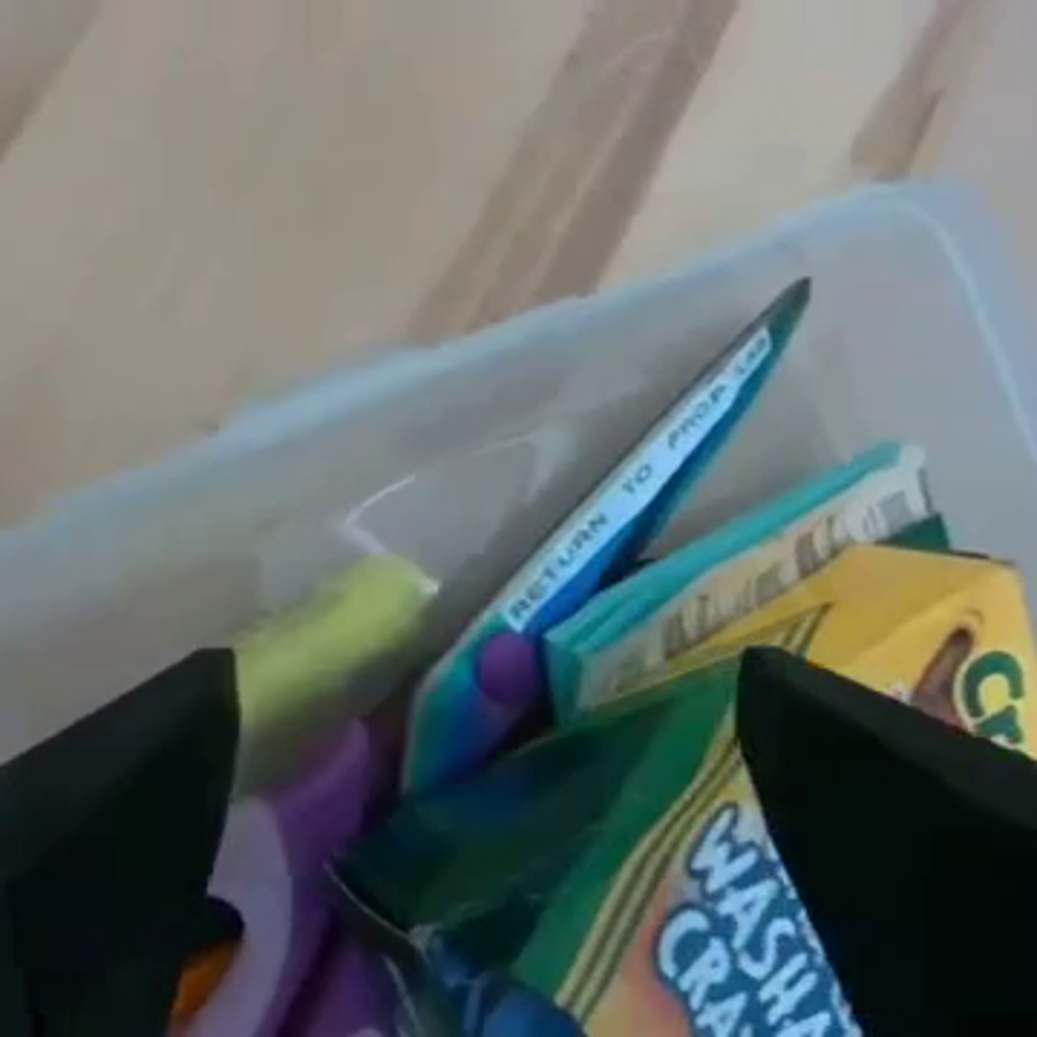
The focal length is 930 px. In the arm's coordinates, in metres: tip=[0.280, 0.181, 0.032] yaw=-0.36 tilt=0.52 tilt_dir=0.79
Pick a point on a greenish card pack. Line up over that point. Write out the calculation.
Greenish card pack: pixel (735, 589)
Where the gripper would land: (438, 672)
Error right in the image ~ 0.044 m
Error up in the image ~ 0.012 m
Image right, in the arm's axes = (cos(yaw), sin(yaw)) = (cos(-0.36), sin(-0.36)) = (0.936, -0.352)
Image up, in the arm's axes = (-sin(yaw), cos(yaw)) = (0.352, 0.936)
Move = error right * image right + error up * image up = 0.044 * (0.936, -0.352) + 0.012 * (0.352, 0.936) = (0.045, -0.004) m
Goal = tip + move = (0.280, 0.181) + (0.045, -0.004) = (0.325, 0.177) m
Distance to move = sqrt(0.045**2 + (-0.004)**2) = 0.045 m
Lined up before the move (within 0.02 m)? 0.045 >= 0.02, so no
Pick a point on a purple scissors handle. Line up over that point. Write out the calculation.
Purple scissors handle: pixel (306, 822)
Where the gripper would land: (438, 672)
Error right in the image ~ -0.019 m
Error up in the image ~ -0.019 m
Image right, in the arm's axes = (cos(yaw), sin(yaw)) = (cos(-0.36), sin(-0.36)) = (0.936, -0.352)
Image up, in the arm's axes = (-sin(yaw), cos(yaw)) = (0.352, 0.936)
Move = error right * image right + error up * image up = -0.019 * (0.936, -0.352) + (-0.019) * (0.352, 0.936) = (-0.024, -0.011) m
Goal = tip + move = (0.280, 0.181) + (-0.024, -0.011) = (0.256, 0.170) m
Distance to move = sqrt((-0.024)**2 + (-0.011)**2) = 0.026 m
Lined up before the move (within 0.02 m)? 0.026 >= 0.02, so no
